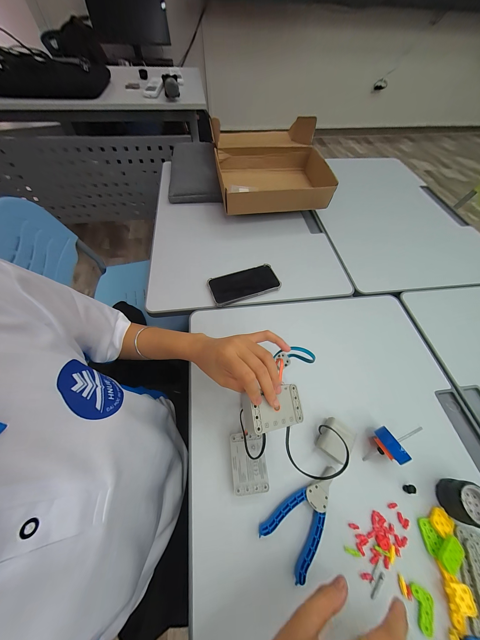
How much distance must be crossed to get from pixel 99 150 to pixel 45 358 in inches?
42.71

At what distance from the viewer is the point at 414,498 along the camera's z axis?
30.0 cm

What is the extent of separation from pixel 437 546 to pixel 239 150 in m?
0.947

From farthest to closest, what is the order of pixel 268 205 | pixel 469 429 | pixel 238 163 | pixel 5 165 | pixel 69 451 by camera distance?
pixel 5 165, pixel 238 163, pixel 268 205, pixel 469 429, pixel 69 451

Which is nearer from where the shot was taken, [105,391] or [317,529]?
[105,391]

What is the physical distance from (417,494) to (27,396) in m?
0.494

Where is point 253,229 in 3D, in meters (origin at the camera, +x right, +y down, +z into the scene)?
(0.037, -0.258, 0.587)

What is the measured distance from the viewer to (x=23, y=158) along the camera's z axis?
2.806 feet

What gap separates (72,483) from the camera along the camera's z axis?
0.176m

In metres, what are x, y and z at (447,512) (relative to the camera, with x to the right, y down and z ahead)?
(0.297, 0.276, 0.293)

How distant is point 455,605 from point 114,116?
1.393 metres

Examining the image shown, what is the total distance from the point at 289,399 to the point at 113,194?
1227 mm

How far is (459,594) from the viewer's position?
0.250 meters

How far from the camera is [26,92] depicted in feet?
2.311

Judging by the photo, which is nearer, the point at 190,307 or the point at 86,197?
the point at 190,307

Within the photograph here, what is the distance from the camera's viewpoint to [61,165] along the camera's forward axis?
891 millimetres

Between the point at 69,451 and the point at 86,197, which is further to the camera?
the point at 86,197

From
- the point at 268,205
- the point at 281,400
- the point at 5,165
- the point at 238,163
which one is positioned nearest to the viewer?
the point at 281,400

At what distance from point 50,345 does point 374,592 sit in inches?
18.72

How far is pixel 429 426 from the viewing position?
0.362 metres

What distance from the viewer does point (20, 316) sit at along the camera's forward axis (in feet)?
0.618

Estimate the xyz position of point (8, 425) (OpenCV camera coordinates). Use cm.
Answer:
(-16.9, 7.7, 15.0)

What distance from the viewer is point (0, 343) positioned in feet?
0.550
